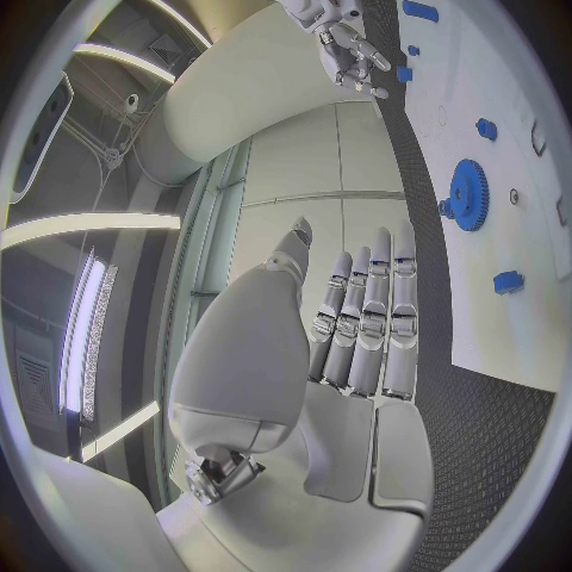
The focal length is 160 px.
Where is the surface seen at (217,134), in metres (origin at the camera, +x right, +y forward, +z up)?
(-0.625, 1.107, 1.090)

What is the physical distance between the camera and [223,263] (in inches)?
53.00

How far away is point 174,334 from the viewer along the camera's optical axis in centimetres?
125.7

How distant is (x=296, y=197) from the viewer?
1.112 metres

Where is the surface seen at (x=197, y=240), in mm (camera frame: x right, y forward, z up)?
(-886, 1409, 378)

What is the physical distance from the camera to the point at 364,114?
997mm

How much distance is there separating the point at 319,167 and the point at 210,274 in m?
1.181

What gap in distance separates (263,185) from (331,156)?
576 mm

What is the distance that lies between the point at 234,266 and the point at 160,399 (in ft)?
4.082

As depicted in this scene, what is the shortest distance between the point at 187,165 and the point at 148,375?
1696 mm

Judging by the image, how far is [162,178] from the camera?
1.272 m

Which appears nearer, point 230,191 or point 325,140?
point 325,140

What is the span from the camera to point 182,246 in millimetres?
1303

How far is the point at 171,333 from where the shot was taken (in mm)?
1233

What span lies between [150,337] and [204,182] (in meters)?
1.324

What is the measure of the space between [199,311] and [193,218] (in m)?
0.719

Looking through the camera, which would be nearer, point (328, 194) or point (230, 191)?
point (328, 194)

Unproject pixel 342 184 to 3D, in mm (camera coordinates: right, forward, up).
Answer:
(370, 996, 576)

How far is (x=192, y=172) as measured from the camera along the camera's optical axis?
1356 mm

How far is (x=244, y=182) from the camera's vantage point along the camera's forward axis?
1351mm
